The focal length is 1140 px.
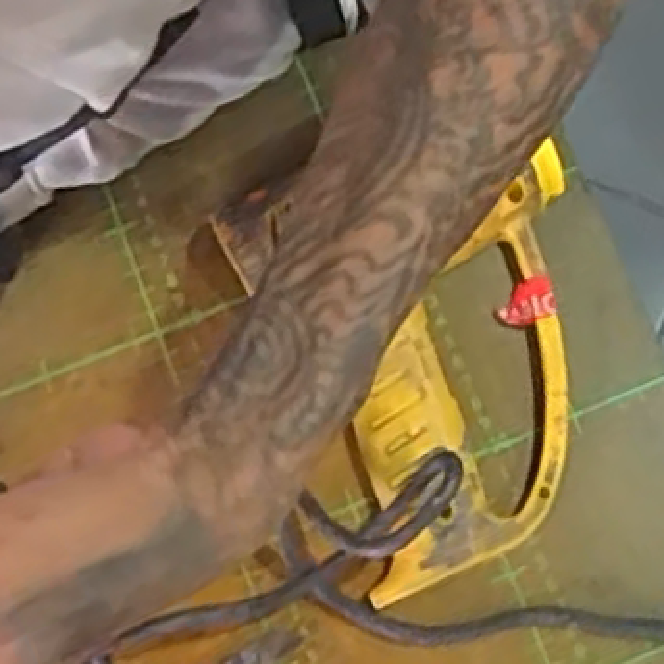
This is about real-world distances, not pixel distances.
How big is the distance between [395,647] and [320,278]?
204 mm

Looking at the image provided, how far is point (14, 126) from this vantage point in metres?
0.392

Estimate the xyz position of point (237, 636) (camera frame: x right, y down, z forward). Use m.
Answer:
(-0.038, 0.124, 0.472)

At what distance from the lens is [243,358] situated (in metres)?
0.329

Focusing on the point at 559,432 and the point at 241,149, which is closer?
the point at 559,432

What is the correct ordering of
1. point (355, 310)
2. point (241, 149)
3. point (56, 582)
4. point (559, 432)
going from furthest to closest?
point (241, 149) → point (559, 432) → point (355, 310) → point (56, 582)

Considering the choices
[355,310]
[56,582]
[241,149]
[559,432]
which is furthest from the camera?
[241,149]

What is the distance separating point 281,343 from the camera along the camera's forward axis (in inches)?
12.90

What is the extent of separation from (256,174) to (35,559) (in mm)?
275

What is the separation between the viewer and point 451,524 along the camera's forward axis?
460 mm

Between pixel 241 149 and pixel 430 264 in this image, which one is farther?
pixel 241 149

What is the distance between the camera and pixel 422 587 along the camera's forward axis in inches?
18.23

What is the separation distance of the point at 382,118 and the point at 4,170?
7.05 inches

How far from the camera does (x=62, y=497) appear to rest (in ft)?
0.947

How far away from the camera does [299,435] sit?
0.317m

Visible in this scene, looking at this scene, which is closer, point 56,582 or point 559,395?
point 56,582

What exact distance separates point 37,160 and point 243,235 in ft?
0.275

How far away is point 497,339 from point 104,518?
0.801 feet

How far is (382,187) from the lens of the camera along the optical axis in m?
0.326

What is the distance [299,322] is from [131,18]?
11.7cm

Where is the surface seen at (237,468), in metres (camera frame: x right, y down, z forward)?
(-0.025, 0.037, 0.311)

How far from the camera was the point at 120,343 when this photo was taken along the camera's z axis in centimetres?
50.8

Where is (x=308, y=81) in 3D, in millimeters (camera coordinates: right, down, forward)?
(-10, -114, 525)
